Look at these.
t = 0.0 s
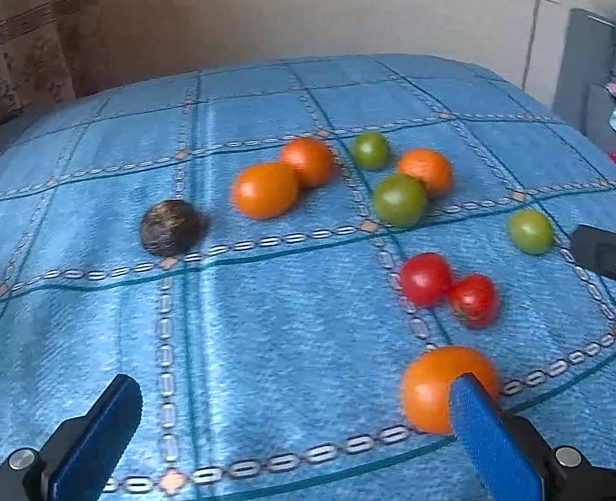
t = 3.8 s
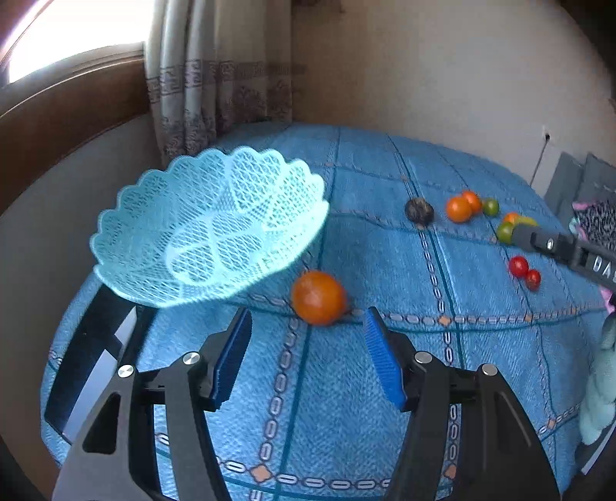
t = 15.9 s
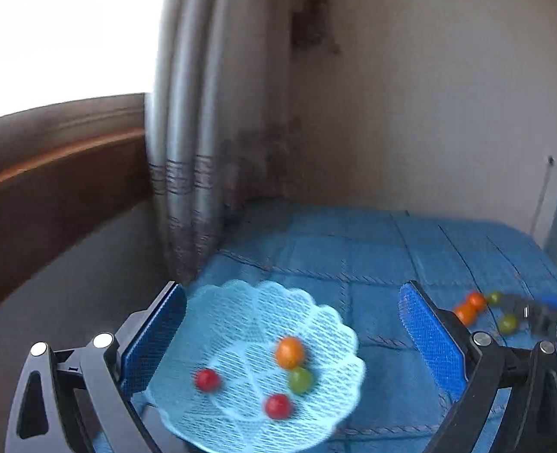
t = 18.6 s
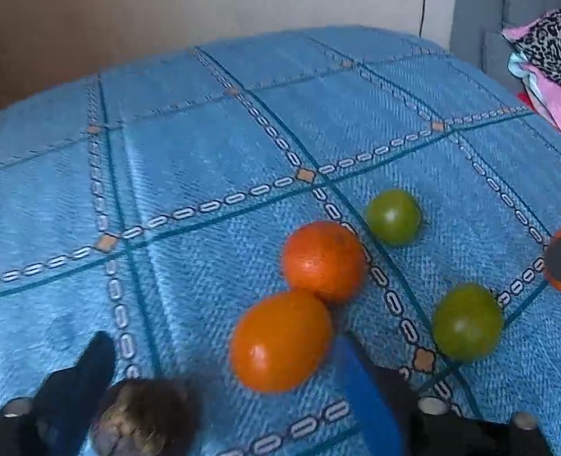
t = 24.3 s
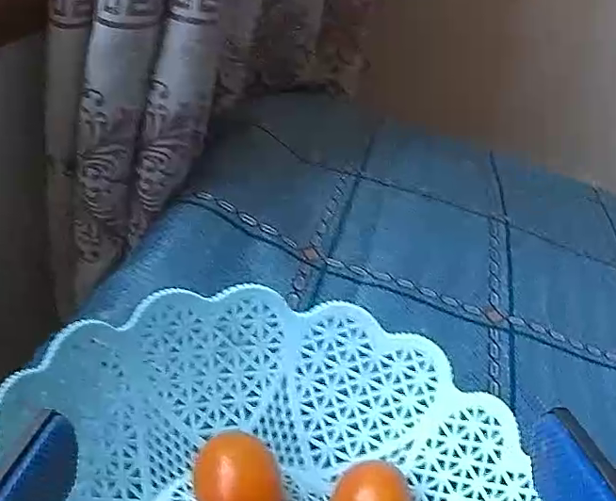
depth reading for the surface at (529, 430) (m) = 0.29
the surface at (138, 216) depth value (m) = 0.35
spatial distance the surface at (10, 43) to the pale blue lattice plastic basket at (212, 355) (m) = 0.23
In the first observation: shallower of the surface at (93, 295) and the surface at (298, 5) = surface at (93, 295)
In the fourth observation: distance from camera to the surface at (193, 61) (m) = 0.35
